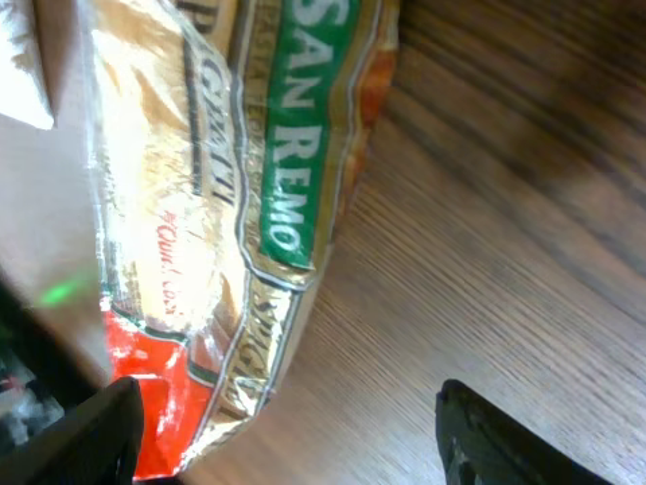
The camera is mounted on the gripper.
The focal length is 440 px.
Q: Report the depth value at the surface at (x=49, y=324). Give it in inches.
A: Looks like 13.6 inches.
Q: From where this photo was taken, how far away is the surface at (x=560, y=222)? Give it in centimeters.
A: Somewhere near 10.8 centimeters.
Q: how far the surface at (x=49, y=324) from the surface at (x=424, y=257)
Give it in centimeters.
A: ~34.0 centimeters
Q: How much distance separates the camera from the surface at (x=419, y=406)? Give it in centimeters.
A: 15.7 centimeters or so.
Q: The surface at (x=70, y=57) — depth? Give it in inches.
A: Somewhere near 7.2 inches.
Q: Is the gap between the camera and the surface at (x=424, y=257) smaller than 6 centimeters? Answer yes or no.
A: No.
